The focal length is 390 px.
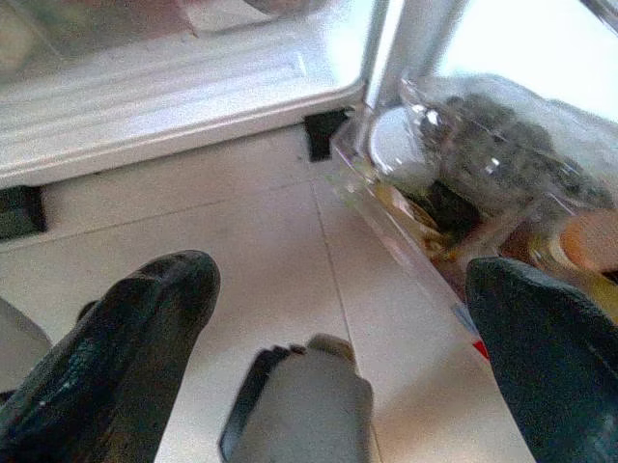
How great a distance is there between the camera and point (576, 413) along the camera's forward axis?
0.06m

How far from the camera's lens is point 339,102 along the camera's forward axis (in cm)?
55.7

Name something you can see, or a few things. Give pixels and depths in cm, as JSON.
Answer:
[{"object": "floor", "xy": [240, 251], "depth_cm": 56.6}]

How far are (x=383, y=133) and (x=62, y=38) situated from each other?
40.1 centimetres

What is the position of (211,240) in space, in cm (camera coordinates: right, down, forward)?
(-14.1, 2.1, 57.0)

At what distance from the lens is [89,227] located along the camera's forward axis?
576mm

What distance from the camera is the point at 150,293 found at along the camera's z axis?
70 mm

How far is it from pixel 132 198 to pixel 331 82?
334 mm

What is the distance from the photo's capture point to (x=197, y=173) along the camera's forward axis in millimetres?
584

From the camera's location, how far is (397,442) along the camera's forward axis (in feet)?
1.66

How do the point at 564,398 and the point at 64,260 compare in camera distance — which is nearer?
the point at 564,398

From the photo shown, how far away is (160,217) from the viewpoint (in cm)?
57.6

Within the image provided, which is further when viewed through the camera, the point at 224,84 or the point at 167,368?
the point at 224,84

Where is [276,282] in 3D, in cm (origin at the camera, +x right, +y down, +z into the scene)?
(-4.6, 7.9, 55.7)

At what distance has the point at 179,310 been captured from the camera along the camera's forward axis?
0.08m

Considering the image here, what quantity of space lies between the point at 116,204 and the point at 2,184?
0.447 feet

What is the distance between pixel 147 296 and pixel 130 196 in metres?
0.57

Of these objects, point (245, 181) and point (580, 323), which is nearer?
point (580, 323)
